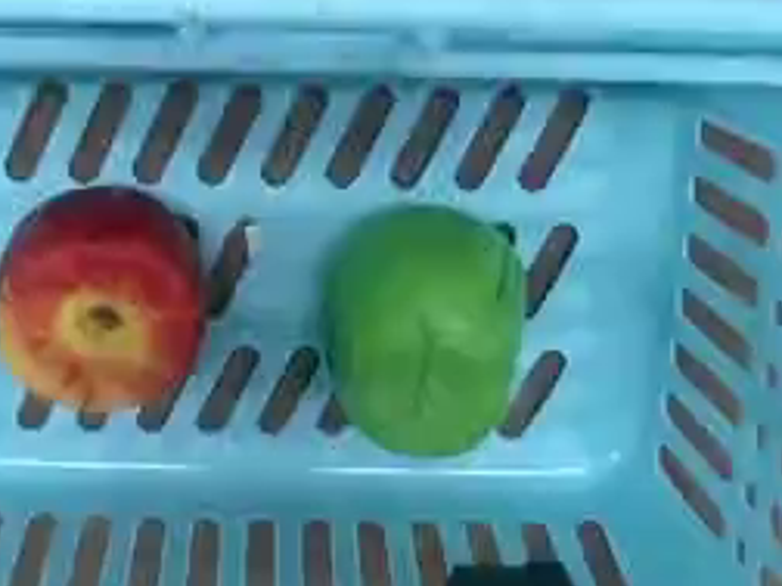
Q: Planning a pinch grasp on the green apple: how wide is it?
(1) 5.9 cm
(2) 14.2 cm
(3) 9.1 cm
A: 1
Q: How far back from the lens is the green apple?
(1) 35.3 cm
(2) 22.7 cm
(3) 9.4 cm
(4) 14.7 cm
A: 1
